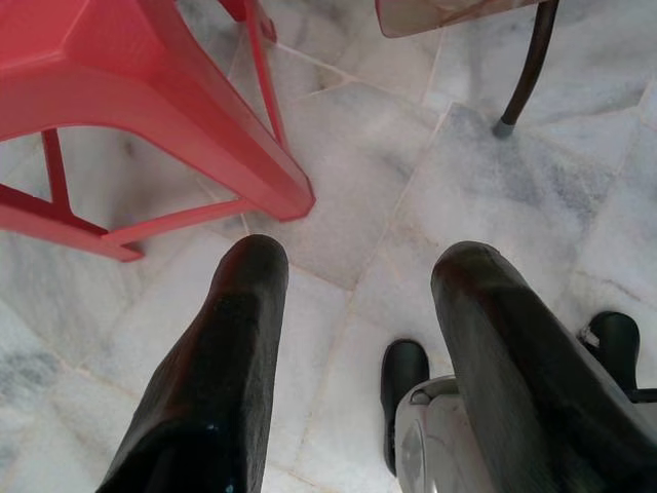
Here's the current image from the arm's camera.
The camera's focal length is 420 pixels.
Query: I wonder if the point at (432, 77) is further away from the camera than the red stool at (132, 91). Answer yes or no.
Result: yes
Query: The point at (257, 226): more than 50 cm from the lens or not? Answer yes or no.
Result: yes
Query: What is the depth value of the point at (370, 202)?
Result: The point at (370, 202) has a depth from the camera of 65.6 cm.
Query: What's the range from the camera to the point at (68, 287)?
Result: The camera sees the point at (68, 287) at a depth of 69.0 cm.
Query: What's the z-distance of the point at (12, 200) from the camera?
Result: The distance between the lens and the point at (12, 200) is 41.4 cm.
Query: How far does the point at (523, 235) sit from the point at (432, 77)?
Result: Going straight from the point at (432, 77) to the point at (523, 235) covers 28.6 cm.
